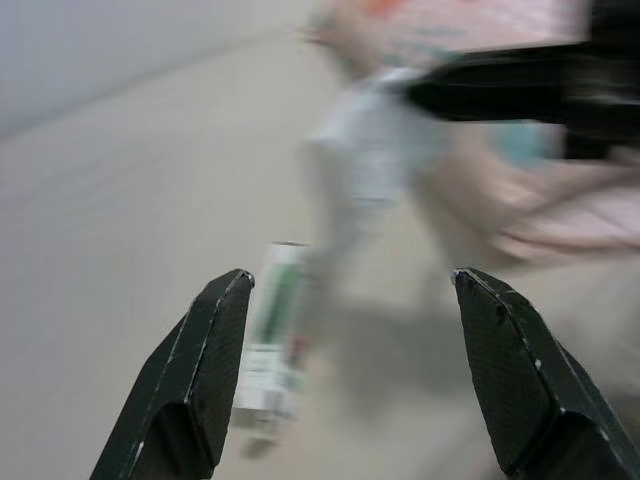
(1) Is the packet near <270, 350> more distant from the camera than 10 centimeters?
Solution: Yep
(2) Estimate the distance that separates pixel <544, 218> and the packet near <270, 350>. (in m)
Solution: 0.238
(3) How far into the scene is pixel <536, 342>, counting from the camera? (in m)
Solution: 0.077
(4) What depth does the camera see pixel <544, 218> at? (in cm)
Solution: 32.7
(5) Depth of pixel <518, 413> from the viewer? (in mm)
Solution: 76
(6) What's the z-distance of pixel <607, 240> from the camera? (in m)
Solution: 0.319
